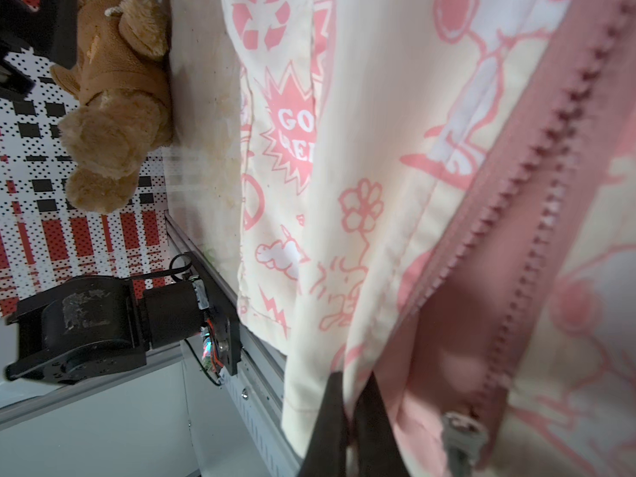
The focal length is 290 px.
Taking the point at column 375, row 42 as the reference, the point at column 26, row 102 is farther away by 427 mm.
Between the point at column 38, row 319 and the point at column 286, row 160, the distance is 291 mm.
The point at column 599, row 97 is at a depth of 47 mm.
Taking depth into account, the point at column 375, row 42 and the point at column 26, row 102 are 643 mm apart.
Of the point at column 286, row 160 and the point at column 154, row 20, the one nearer the lens is the point at column 286, row 160.
When the point at column 13, row 415 and the point at column 38, row 319 are compared by camera distance, the farther is the point at column 13, row 415.
The distance separating the point at column 13, row 415 and the point at column 154, row 20 is roughly 676 mm.
